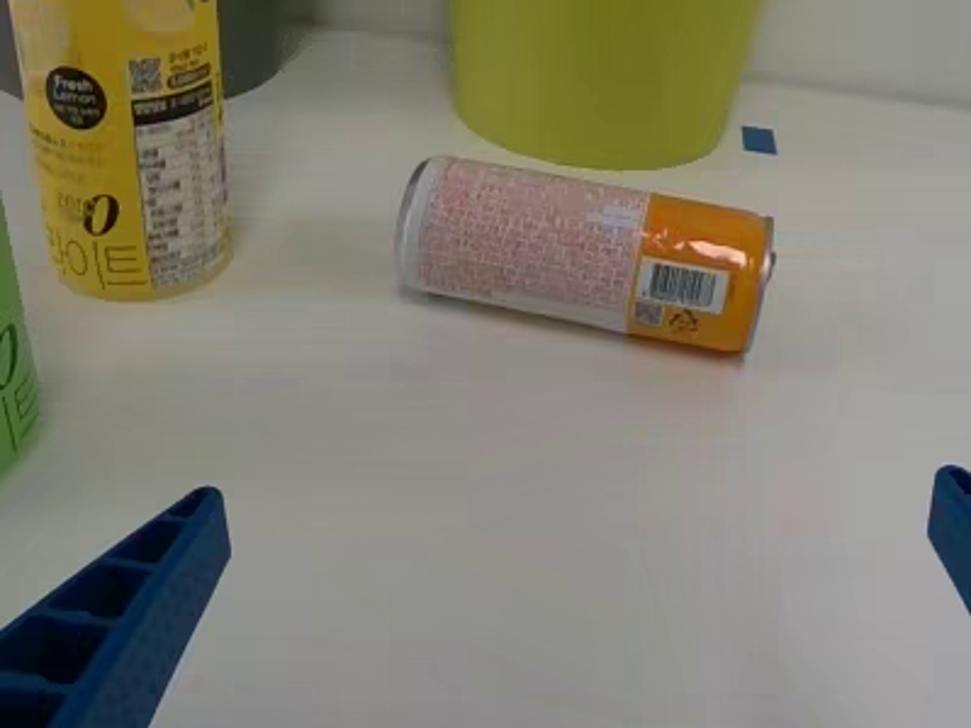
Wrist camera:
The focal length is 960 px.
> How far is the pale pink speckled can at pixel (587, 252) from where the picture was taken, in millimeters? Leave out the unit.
336
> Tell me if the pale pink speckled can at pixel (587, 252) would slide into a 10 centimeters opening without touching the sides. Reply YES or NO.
YES
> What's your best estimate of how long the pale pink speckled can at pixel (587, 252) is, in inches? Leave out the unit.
5.2
